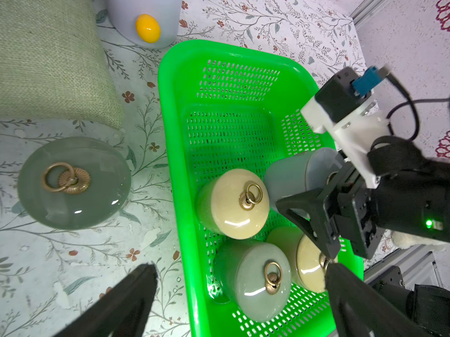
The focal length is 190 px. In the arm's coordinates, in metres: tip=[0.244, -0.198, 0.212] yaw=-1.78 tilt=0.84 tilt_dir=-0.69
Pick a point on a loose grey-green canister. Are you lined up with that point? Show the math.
Loose grey-green canister: pixel (74, 182)
Spot straight below the gripper: (198, 246)
Gap right in the picture ~ -0.104 m
Gap up in the picture ~ 0.053 m
Picture right, in the arm's axes = (cos(yaw), sin(yaw)) = (cos(-1.78), sin(-1.78)) = (-0.208, -0.978)
Picture up, in the arm's axes = (-sin(yaw), cos(yaw)) = (0.978, -0.208)
Move = gap right * picture right + gap up * picture up = -0.104 * (-0.208, -0.978) + 0.053 * (0.978, -0.208) = (0.073, 0.091) m
New position = tip + move = (0.244, -0.198) + (0.073, 0.091) = (0.317, -0.107) m
Distance to move = sqrt(0.073**2 + 0.091**2) = 0.117 m
Lined up (within 0.02 m)? 0.117 >= 0.02, so no
